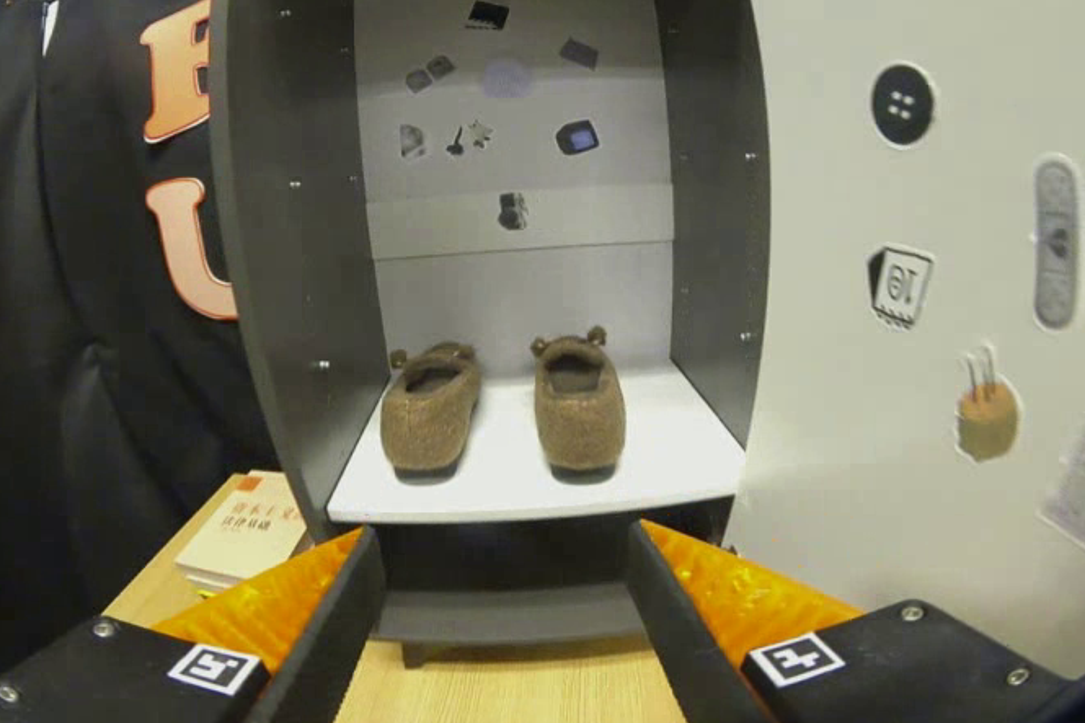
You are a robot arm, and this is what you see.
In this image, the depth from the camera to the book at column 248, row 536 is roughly 55.6 cm.
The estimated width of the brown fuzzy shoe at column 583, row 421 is 6.7 cm.
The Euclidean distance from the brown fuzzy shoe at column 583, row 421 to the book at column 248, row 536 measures 46.8 cm.
